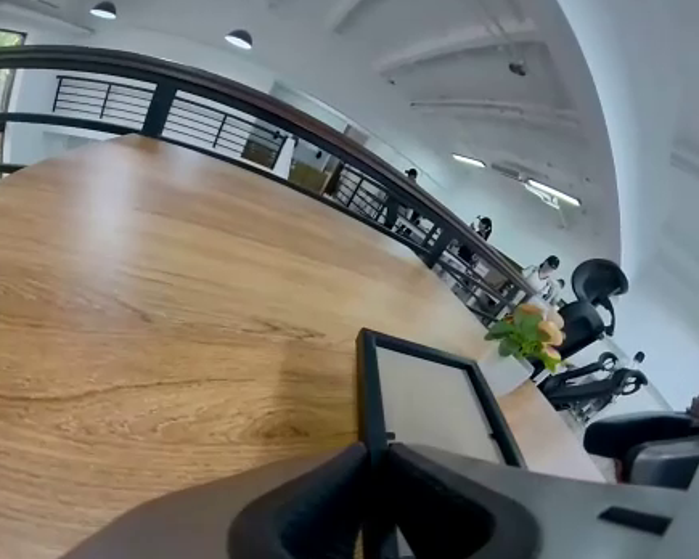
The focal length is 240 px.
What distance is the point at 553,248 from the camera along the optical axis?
160.94 inches

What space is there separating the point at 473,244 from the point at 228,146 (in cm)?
549.3

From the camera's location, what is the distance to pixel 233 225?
32.7 centimetres

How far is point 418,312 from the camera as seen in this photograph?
0.413m

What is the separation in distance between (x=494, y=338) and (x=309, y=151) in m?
6.398

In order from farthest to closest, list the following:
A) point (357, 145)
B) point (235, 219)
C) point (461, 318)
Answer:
point (357, 145) → point (461, 318) → point (235, 219)

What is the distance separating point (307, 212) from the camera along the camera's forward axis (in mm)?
589

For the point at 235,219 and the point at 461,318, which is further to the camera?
the point at 461,318

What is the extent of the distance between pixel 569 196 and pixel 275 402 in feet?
18.418

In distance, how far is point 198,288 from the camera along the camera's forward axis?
0.190m

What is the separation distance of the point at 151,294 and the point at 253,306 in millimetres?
82

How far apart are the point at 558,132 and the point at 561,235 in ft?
6.946

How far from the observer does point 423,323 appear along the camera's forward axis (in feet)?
1.250

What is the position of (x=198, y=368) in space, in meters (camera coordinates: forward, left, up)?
(0.130, 0.094, -0.051)

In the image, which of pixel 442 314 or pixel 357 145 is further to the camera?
pixel 357 145

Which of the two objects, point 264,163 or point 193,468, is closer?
point 193,468

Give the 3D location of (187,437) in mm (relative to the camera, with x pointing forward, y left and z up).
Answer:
(93, 84, -74)

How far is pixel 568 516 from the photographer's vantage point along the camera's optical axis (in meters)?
0.026

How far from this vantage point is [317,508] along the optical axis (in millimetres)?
57

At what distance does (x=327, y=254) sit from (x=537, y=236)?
18.563 feet

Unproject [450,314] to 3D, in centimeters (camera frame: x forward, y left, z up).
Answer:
(52.1, -23.1, -7.4)

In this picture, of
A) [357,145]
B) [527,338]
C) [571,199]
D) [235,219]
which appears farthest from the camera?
[571,199]

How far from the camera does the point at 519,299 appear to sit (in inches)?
74.65
